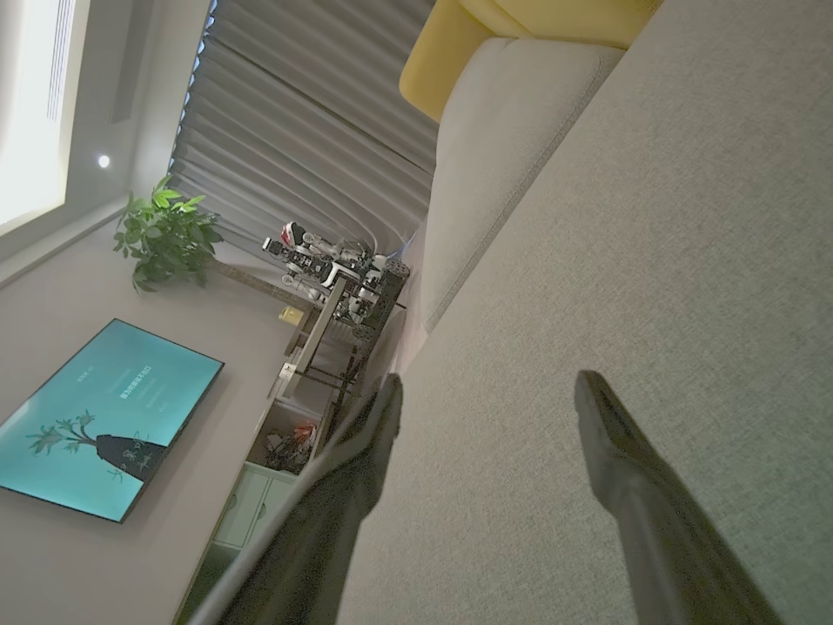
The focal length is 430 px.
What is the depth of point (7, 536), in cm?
173.6
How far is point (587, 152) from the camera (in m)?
0.350
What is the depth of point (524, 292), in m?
0.334
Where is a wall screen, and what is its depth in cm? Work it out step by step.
Position in the image: (93, 418)
Opposite edges: (37, 498), (152, 333)
Apparent size = sqrt((152 - 37)^2 + (498 - 333)^2) = 201 px
True size ≈ 108.1 cm
Depth = focal length * true size / apparent size = 430 * 108.1 / 201 = 231.3 cm
